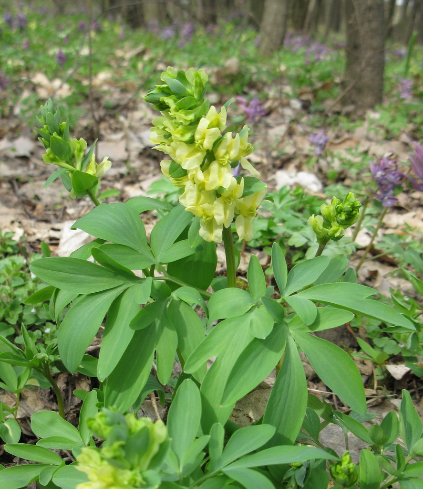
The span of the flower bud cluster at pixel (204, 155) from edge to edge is four centimetres.
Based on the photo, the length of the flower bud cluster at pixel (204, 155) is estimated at eight centimetres.
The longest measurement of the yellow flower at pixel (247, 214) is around two centimetres.
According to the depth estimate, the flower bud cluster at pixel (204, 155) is twenty-five centimetres from the camera.
